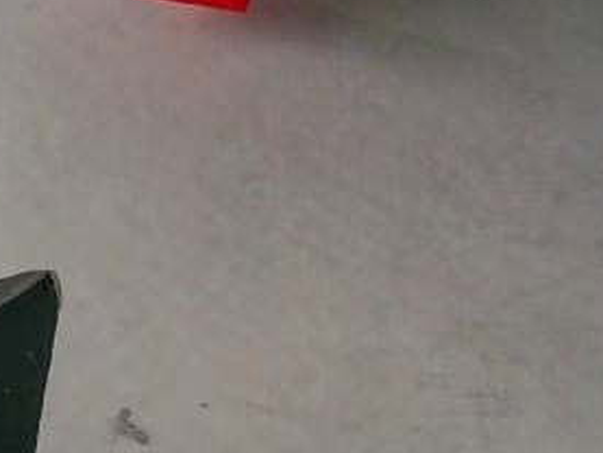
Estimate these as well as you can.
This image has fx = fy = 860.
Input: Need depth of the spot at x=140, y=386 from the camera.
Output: ~6.7 inches
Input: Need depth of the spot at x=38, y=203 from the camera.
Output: ~7.7 inches
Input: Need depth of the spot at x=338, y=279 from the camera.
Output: ~7.3 inches
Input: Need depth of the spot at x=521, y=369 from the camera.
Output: ~6.8 inches
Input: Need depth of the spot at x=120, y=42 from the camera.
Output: ~9.0 inches
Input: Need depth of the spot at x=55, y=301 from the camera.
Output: ~4.0 inches
